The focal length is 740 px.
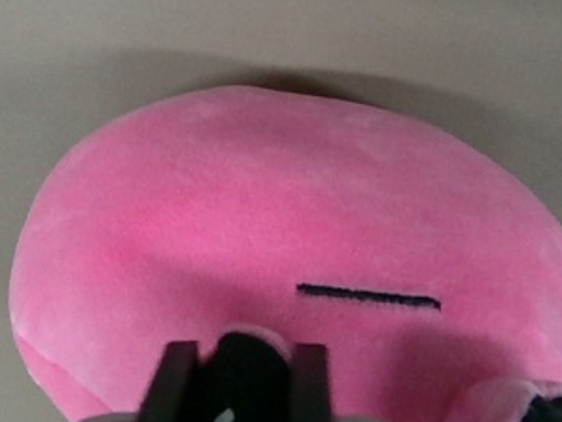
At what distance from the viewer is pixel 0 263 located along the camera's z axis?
321 millimetres

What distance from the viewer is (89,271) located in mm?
188

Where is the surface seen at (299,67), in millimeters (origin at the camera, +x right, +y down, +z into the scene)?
(7, -56, 280)

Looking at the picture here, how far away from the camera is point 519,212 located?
0.650 feet

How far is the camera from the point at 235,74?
0.282m

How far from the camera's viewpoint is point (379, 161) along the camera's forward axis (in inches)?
7.56

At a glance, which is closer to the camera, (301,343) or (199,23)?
(301,343)

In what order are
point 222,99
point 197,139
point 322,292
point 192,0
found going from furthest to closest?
1. point 192,0
2. point 222,99
3. point 197,139
4. point 322,292

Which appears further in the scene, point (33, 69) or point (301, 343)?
point (33, 69)

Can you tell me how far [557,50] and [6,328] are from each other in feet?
0.861

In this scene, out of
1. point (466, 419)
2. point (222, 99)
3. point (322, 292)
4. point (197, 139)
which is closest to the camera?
point (466, 419)

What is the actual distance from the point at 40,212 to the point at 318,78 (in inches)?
4.72

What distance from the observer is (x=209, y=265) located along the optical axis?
17.5 centimetres

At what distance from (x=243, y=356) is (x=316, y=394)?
0.051ft

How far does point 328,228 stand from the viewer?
0.175 meters

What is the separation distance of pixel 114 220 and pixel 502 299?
9.7 centimetres

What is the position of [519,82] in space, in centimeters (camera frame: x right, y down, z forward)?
(9.3, -5.0, 28.2)

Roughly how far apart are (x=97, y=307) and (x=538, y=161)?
0.629 feet

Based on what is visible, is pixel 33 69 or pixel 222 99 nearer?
pixel 222 99

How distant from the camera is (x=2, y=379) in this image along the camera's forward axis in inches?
13.67

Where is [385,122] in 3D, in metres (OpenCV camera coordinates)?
(0.031, -0.027, 0.218)

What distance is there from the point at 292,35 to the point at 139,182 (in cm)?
11.1

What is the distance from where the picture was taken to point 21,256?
0.713ft
